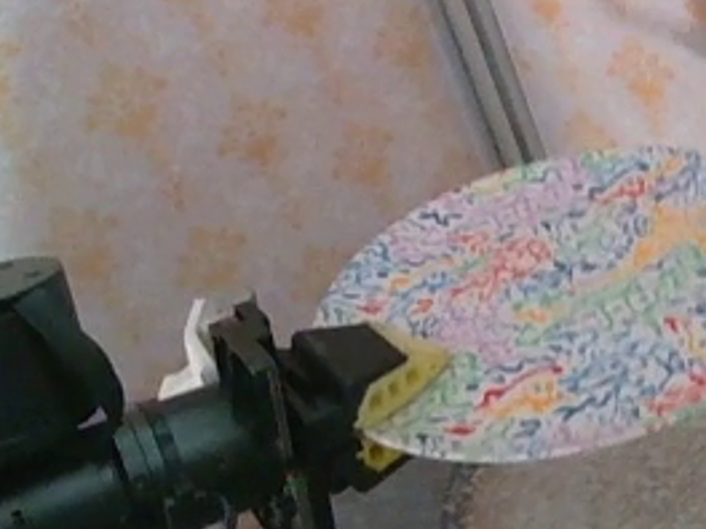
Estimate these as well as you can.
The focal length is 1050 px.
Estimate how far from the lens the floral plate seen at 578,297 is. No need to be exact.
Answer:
19 in
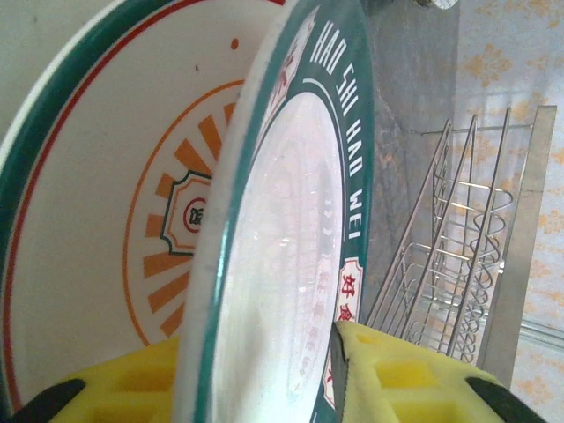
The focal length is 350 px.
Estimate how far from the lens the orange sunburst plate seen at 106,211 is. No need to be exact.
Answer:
3 in
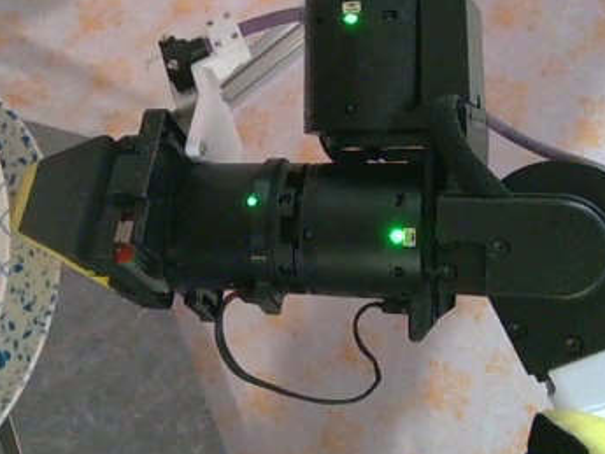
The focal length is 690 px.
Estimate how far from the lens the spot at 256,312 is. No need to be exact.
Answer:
31 in
